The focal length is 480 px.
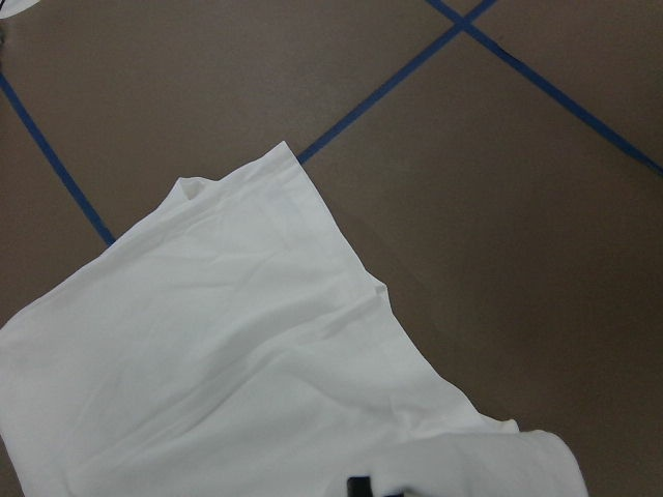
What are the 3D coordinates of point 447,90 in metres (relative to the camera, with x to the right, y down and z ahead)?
(0.106, -0.145, 0.445)

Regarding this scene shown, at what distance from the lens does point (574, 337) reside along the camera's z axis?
0.359m

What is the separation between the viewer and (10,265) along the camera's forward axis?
469 mm

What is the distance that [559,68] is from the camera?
43.1cm

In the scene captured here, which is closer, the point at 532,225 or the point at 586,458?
the point at 586,458

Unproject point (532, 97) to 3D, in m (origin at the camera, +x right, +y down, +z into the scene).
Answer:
(0.179, -0.133, 0.427)

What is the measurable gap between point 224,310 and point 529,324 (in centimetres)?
24.8

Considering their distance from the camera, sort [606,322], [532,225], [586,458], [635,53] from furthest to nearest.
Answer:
[635,53]
[532,225]
[606,322]
[586,458]

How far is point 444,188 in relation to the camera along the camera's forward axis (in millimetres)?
414

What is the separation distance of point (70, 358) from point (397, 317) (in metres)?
0.287

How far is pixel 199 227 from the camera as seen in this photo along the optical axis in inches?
17.18

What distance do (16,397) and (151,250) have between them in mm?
171

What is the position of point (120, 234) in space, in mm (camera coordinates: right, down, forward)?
(-203, -12, 458)

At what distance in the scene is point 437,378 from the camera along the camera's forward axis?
1.199 ft

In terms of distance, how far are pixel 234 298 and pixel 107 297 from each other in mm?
120

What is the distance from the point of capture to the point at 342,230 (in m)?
0.418

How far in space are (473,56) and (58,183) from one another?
431 millimetres

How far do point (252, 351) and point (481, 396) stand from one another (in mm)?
183

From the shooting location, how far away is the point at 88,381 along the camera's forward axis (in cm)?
41.2

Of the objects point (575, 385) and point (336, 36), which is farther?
point (336, 36)

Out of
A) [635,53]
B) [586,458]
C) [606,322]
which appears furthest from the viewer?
[635,53]

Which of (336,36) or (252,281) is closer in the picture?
(252,281)

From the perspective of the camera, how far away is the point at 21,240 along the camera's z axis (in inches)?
18.73
